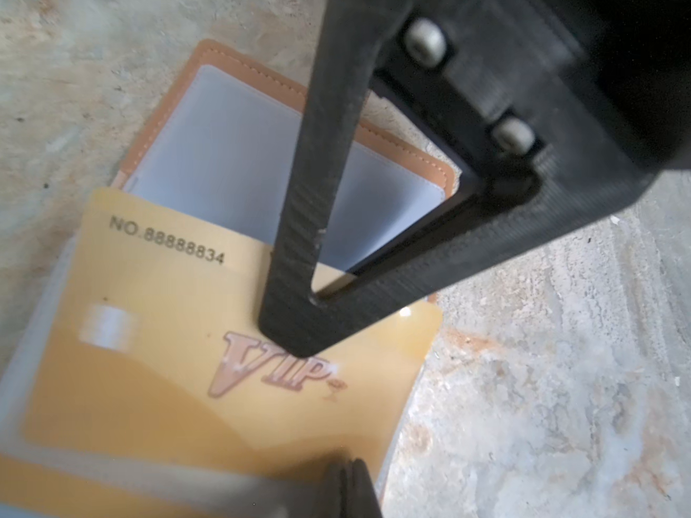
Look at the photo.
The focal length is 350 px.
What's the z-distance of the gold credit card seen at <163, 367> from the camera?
About 82 millimeters
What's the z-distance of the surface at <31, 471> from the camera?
About 77 millimeters
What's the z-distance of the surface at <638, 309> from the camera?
About 184 millimeters
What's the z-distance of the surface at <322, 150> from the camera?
About 65 millimeters
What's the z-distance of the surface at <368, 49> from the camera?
About 58 millimeters
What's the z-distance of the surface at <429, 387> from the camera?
About 126 millimeters
